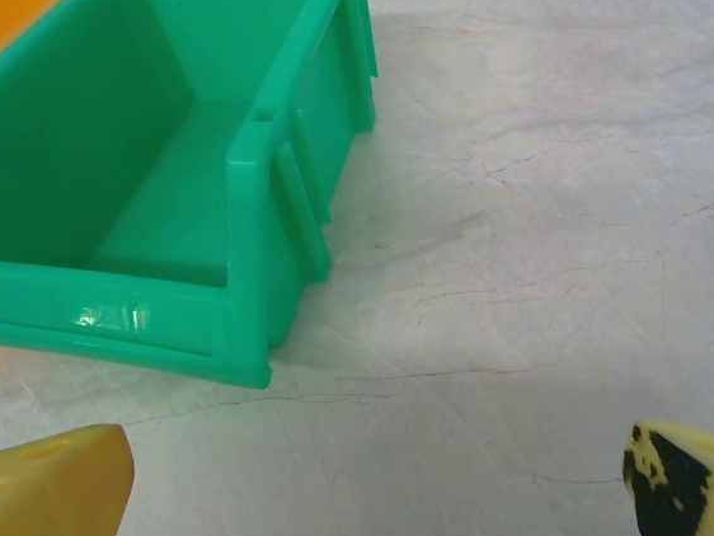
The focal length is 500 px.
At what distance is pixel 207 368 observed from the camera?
5.77 inches

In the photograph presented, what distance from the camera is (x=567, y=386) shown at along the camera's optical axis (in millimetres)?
156

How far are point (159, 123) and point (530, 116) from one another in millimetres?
185

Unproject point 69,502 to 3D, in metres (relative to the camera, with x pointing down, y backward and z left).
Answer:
(0.036, -0.078, 0.044)

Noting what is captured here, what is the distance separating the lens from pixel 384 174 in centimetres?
22.7

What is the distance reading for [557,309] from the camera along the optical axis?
17.3 cm

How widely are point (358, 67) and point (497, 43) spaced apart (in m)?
0.110

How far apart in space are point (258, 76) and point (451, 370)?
185 mm

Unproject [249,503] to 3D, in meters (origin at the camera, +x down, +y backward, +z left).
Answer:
(0.071, -0.152, 0.032)

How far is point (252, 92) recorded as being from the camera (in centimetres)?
27.1

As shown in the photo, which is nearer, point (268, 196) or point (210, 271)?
point (268, 196)

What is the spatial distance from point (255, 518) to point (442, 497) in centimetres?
5.6

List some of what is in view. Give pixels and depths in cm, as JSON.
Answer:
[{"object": "green bin", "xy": [160, 160], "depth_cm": 25.5}]

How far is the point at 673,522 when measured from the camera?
0.079 m

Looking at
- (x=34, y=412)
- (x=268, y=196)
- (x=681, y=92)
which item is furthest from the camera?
(x=681, y=92)

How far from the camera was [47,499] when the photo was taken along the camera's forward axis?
0.073 metres

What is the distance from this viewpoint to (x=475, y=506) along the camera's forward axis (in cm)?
14.1

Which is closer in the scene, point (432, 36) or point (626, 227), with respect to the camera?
point (626, 227)
